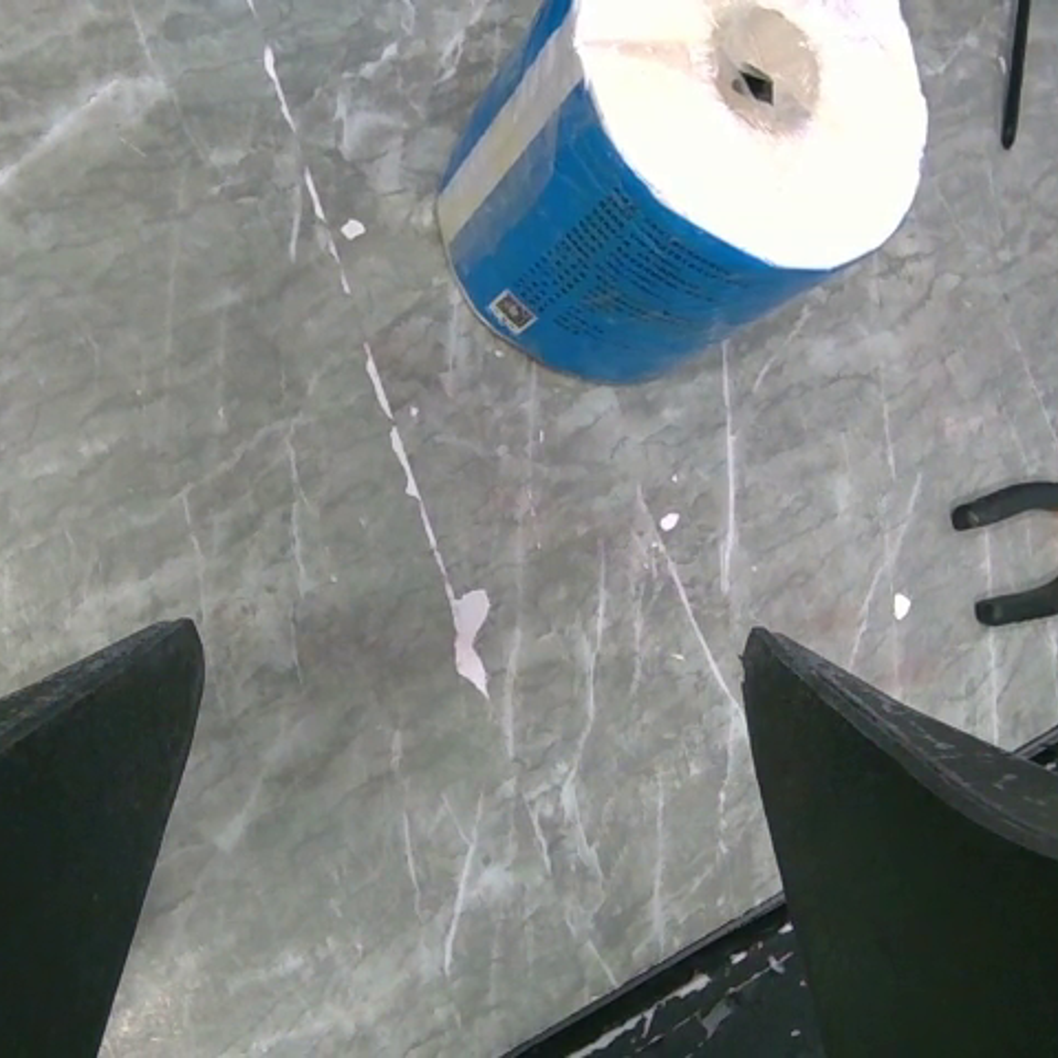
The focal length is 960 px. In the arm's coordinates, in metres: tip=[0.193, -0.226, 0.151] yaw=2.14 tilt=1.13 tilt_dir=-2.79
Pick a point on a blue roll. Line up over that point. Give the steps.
Blue roll: at (682, 175)
Going straight down, the gripper lands at: (286, 681)
Error right in the image: about 0.065 m
Error up in the image: about 0.117 m
Image right, in the arm's axes = (cos(yaw), sin(yaw)) = (cos(2.14), sin(2.14)) = (-0.539, 0.842)
Image up, in the arm's axes = (-sin(yaw), cos(yaw)) = (-0.842, -0.539)
Move = error right * image right + error up * image up = 0.065 * (-0.539, 0.842) + 0.117 * (-0.842, -0.539) = (-0.134, -0.008) m
Goal = tip + move = (0.193, -0.226) + (-0.134, -0.008) = (0.059, -0.234) m
Length of the move = sqrt((-0.134)^2 + (-0.008)^2) = 0.134 m
Lined up to begin with (within 0.02 m)? 0.134 >= 0.02, so no
